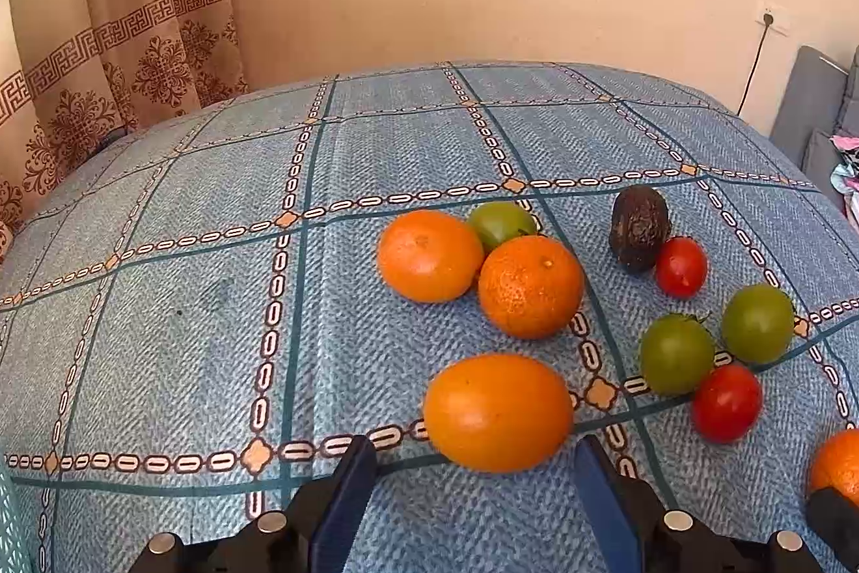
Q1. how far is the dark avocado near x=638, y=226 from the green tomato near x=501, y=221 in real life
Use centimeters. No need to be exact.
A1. They're about 6cm apart.

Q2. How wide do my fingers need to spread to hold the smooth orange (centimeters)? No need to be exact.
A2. It measures about 4cm.

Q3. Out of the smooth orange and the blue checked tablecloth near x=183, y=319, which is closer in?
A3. The smooth orange, I think.

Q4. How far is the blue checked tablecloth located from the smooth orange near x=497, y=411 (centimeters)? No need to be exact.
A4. approx 15cm

